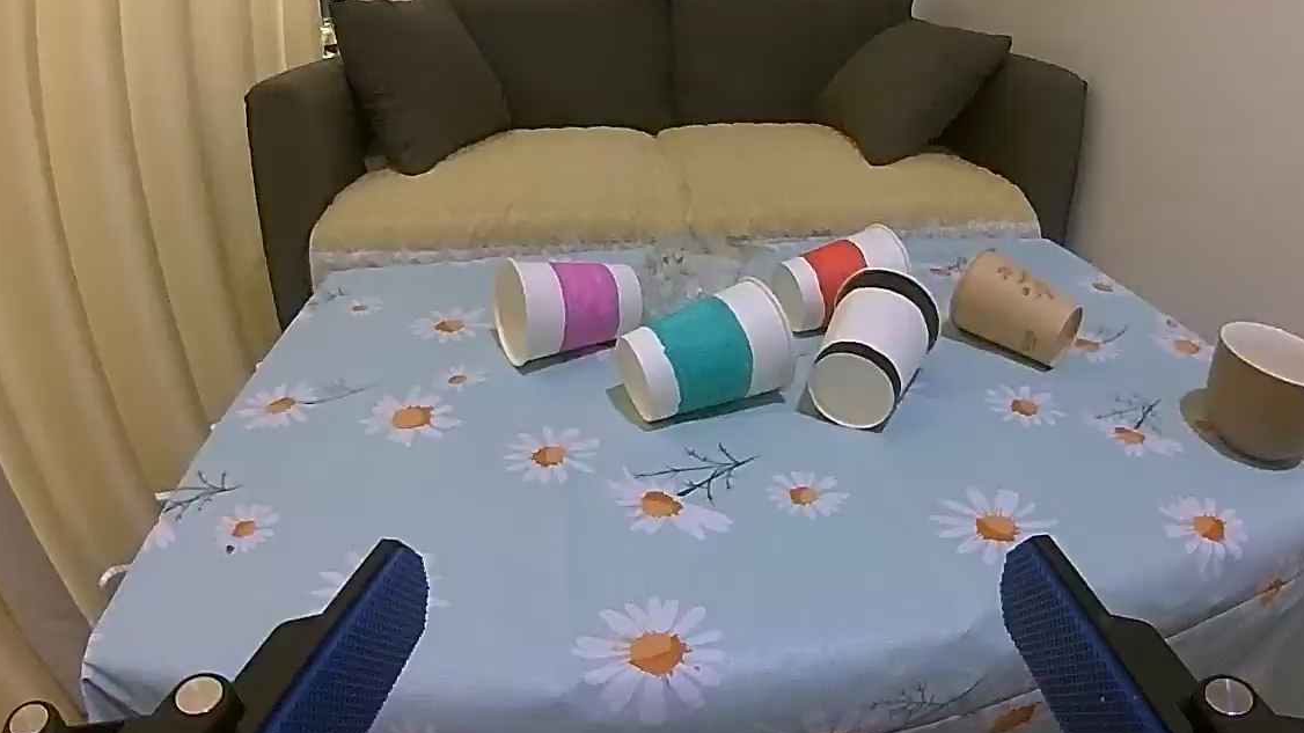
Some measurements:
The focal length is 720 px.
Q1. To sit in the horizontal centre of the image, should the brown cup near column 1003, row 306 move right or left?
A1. left

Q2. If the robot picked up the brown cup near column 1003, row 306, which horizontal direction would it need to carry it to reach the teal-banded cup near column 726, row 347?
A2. left

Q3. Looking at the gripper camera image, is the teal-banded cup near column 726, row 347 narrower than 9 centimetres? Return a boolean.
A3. true

